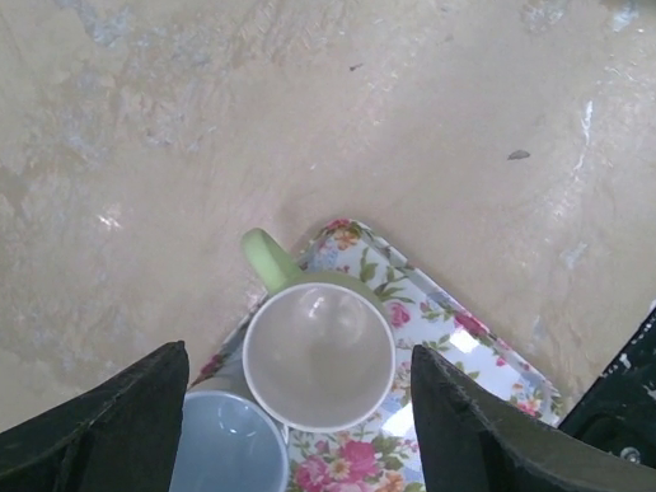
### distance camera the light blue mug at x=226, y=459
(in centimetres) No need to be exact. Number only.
32

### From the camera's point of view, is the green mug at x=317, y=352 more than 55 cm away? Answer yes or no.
No.

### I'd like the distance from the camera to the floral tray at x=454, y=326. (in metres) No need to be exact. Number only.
0.38

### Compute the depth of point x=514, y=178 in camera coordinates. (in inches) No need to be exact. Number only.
15

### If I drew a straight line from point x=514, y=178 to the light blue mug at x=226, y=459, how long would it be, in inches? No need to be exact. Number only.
10

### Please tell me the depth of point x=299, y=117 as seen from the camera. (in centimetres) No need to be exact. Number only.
37

